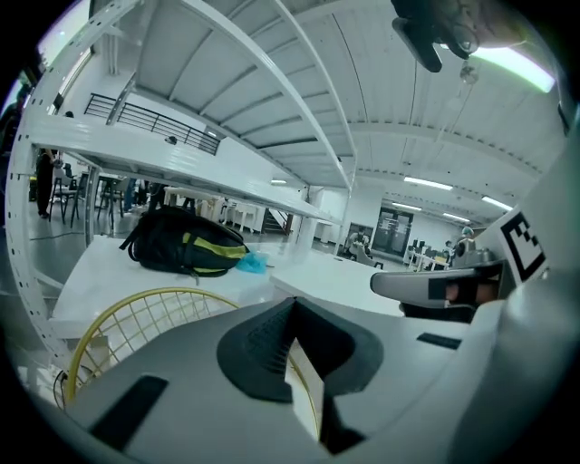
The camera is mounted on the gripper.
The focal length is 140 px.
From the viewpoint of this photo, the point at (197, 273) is 426 millimeters away.
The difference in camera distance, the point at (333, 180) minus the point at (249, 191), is 1034 millimeters.
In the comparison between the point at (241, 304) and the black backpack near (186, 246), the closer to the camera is the black backpack near (186, 246).
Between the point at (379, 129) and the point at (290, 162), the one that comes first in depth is the point at (290, 162).
